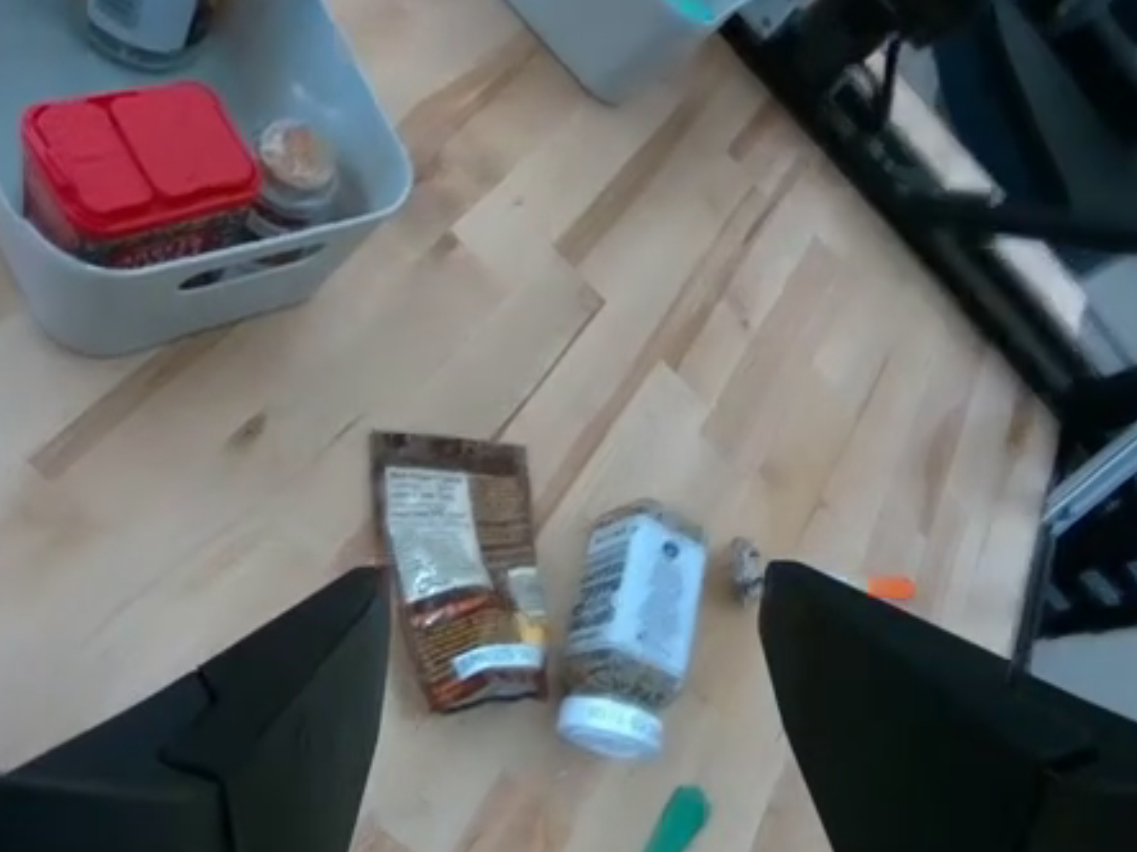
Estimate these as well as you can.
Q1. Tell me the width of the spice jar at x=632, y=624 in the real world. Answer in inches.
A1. 2.1 in or so.

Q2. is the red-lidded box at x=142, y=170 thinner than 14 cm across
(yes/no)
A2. yes

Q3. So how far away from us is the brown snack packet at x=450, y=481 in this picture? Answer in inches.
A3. 14.8 in from the camera.

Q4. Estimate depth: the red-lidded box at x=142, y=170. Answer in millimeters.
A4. Somewhere near 261 mm.

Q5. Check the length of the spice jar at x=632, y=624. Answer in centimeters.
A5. Roughly 11.1 cm.

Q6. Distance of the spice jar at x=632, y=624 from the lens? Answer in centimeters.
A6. About 35.2 cm from the camera.

